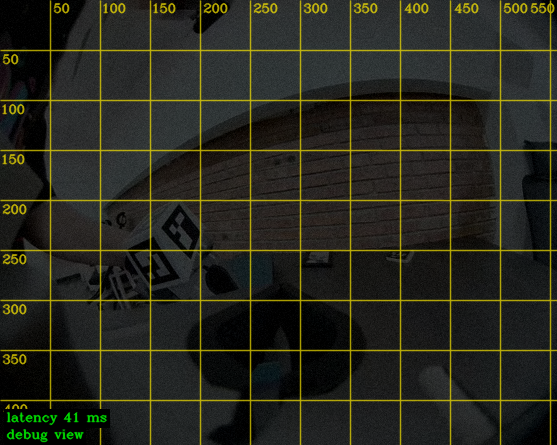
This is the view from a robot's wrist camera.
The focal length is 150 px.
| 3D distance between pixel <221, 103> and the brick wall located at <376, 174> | 77 cm |
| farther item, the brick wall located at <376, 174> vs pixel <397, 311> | The brick wall located at <376, 174> |
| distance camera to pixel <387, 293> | 29 cm |
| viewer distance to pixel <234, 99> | 52 cm |
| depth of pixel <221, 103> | 55 cm |
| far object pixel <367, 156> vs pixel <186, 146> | Pixel <186, 146> |
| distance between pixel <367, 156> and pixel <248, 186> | 56 cm |
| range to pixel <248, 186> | 72 cm |
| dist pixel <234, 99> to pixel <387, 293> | 90 cm |
